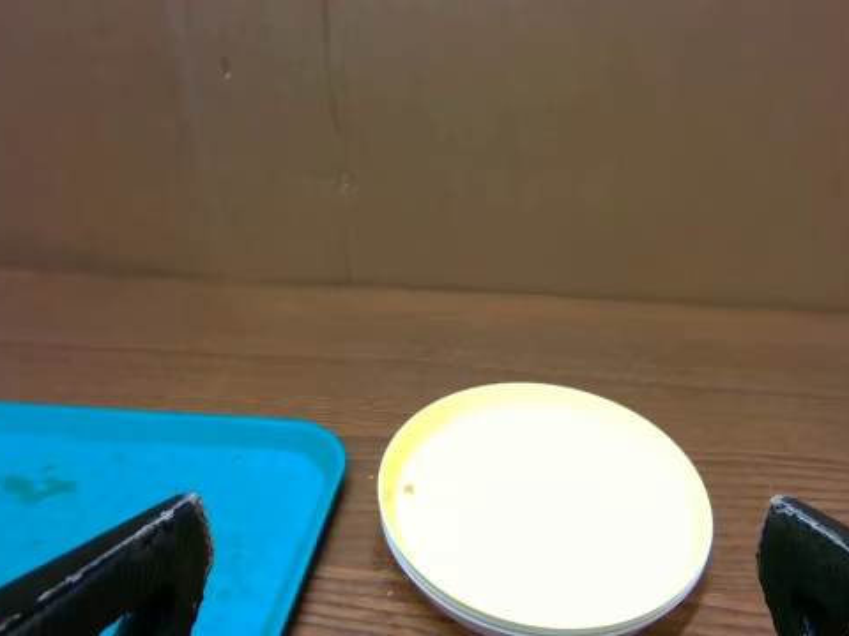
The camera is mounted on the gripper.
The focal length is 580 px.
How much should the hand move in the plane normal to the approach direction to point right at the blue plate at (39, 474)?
left: 27.7 cm / down: 16.6 cm
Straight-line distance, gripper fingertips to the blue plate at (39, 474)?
roughly 38.4 cm
